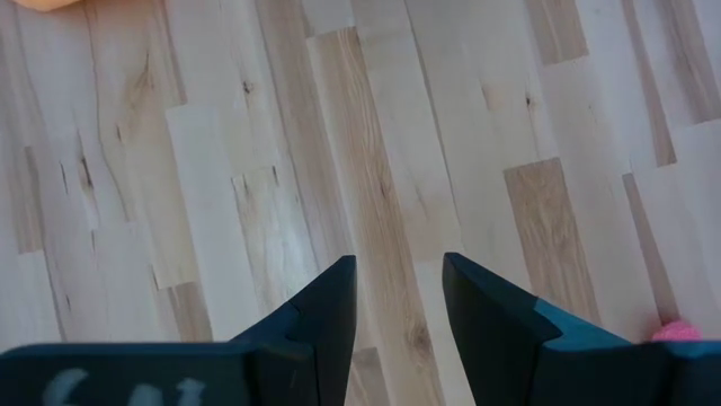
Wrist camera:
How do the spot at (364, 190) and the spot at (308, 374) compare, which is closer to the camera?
spot at (308, 374)
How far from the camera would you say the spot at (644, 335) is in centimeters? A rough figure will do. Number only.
28
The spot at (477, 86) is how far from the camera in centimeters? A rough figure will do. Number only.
30
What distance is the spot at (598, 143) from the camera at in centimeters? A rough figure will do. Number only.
29
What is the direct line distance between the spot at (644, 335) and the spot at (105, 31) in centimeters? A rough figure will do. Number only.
52
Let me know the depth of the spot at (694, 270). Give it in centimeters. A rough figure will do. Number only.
28
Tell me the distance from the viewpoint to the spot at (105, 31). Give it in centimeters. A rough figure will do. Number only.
32
